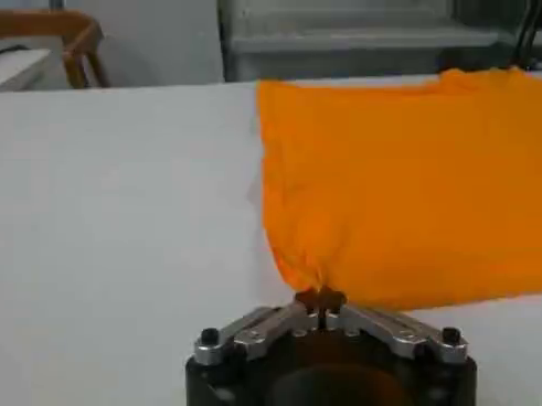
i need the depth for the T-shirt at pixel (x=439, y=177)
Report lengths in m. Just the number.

0.353

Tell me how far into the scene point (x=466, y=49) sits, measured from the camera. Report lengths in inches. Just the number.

54.2

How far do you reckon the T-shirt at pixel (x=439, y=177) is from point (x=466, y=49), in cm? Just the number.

132.0

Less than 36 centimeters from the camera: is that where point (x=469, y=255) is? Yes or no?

yes

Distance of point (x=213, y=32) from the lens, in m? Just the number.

1.082

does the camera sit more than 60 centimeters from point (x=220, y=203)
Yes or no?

no

